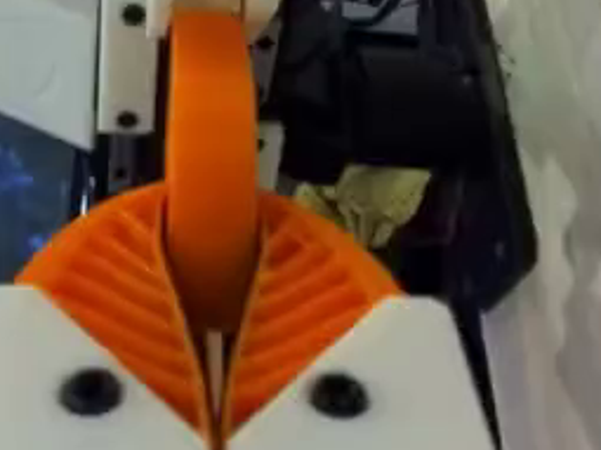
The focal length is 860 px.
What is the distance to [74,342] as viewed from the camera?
0.148 m

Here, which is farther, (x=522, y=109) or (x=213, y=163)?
(x=522, y=109)

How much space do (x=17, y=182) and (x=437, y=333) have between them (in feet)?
8.235

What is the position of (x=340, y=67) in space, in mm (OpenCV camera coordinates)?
(19, -78, 425)

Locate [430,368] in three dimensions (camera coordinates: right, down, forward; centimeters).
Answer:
(2.1, 2.3, 14.8)

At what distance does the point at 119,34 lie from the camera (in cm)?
26.9

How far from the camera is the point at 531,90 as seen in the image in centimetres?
41.0

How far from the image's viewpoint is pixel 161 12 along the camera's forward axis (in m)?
0.214

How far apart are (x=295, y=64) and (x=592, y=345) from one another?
0.518ft

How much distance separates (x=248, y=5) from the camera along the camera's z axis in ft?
0.692

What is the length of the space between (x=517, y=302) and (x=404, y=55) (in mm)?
137

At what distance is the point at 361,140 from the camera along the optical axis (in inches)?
17.36

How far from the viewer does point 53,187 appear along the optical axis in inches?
99.50

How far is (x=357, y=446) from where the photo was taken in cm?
12.8

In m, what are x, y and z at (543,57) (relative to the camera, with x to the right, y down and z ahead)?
(0.108, -0.076, 0.400)

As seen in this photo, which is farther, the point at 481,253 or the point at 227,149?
the point at 481,253

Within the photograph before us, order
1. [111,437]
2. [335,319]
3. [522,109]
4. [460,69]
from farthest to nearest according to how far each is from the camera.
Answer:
[460,69] → [522,109] → [335,319] → [111,437]

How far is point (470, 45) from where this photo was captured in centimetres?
45.3

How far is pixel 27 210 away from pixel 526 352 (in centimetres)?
226.4

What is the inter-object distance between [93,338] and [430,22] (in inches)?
15.80

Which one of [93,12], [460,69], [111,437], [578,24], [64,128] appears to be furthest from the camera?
[460,69]

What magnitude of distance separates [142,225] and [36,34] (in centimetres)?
15.7

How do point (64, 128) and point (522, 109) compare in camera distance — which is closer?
point (64, 128)
